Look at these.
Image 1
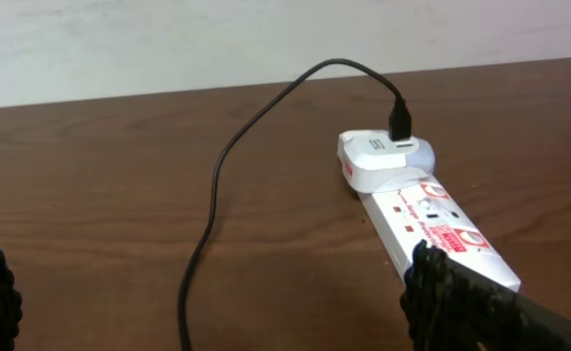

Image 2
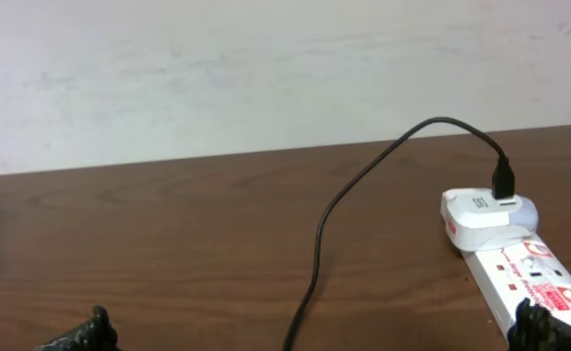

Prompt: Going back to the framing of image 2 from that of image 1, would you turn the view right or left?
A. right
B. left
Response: B

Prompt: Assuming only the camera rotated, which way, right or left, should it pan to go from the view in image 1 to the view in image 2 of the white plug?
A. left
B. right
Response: A

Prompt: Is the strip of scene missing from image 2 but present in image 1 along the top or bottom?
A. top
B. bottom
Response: B

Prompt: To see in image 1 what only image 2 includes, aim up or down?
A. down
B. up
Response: B

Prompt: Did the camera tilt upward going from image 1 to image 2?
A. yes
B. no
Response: A

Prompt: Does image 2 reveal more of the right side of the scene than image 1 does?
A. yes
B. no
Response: B

